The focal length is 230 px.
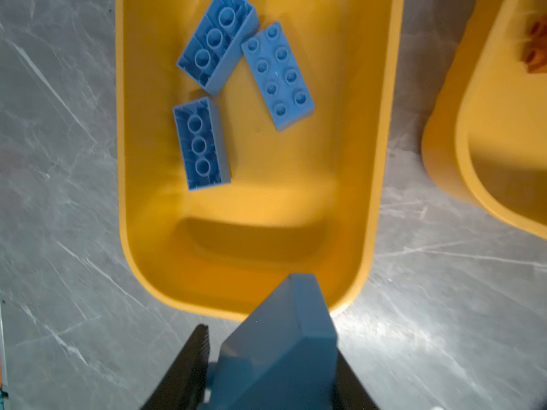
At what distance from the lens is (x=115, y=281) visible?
0.233 meters

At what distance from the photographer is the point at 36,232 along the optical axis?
24.1cm

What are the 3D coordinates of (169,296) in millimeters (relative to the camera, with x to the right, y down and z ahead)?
(-71, 58, 152)

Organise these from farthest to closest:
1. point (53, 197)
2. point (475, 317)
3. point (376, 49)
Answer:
point (53, 197)
point (475, 317)
point (376, 49)

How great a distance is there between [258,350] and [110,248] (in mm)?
229

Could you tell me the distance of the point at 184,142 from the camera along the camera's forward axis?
0.605 feet

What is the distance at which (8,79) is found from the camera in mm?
228

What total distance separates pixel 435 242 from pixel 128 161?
0.236m

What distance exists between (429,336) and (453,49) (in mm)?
208

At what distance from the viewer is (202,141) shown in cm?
18.8

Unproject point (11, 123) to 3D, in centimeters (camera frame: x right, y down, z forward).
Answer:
(-28.3, -8.3, 23.2)

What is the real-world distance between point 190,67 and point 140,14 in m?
0.041

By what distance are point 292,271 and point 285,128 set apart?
111 mm

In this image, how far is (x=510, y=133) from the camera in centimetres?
17.2

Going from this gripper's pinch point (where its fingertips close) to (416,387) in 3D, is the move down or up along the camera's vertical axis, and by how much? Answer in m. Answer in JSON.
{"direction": "down", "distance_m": 0.095}

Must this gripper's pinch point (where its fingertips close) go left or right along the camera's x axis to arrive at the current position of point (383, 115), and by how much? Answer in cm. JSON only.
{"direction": "right", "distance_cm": 6.2}

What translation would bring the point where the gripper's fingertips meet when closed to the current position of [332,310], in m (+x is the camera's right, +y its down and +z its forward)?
(0.040, 0.007, 0.044)

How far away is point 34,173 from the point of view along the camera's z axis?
0.234 metres

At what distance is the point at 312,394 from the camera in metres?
0.065

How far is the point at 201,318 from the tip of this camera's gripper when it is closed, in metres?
0.155

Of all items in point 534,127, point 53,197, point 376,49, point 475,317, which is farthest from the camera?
point 53,197

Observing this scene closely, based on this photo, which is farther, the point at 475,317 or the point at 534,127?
the point at 475,317

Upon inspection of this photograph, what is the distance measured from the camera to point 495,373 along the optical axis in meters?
0.193

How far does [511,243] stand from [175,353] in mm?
310

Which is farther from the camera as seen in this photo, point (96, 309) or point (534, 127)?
point (96, 309)

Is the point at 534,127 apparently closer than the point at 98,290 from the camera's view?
Yes

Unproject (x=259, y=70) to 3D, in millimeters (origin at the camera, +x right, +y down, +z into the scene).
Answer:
(-11, -93, 170)
